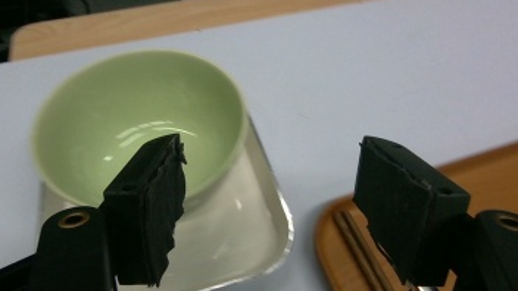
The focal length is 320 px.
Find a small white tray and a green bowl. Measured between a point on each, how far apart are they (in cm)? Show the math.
Small white tray: pixel (233, 232), depth ≈ 21.0 cm
Green bowl: pixel (153, 93), depth ≈ 23.1 cm
Difference in the image plane ≈ 11.2 cm
Depth difference = 23.1 − 21.0 = 2.1 cm
Straight-line distance = √(difference in the image plane² + depth difference²) = √(11.2² + 2.1²) = 11.4 cm
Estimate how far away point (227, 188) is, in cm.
23.0
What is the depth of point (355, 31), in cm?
34.8
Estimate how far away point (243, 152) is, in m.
0.25
